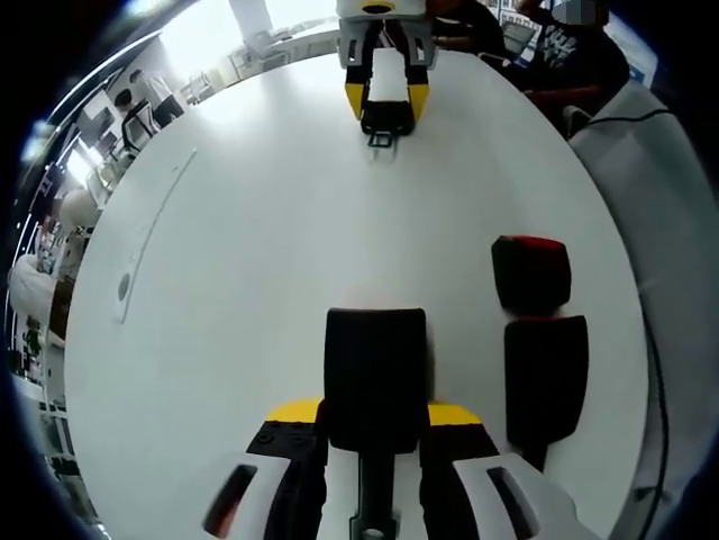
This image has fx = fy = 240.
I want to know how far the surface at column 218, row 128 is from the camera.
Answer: approx. 0.272 meters
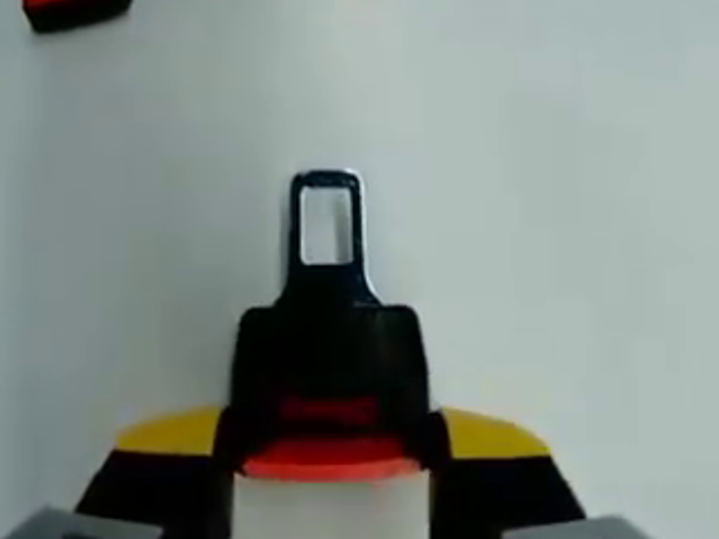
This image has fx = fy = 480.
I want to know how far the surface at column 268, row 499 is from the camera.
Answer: approx. 0.127 meters
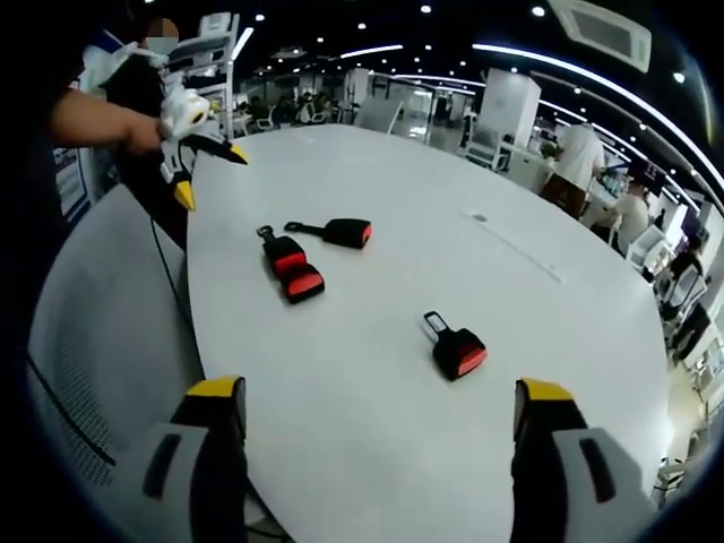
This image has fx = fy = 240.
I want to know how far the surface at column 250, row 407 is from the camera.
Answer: approx. 0.186 meters
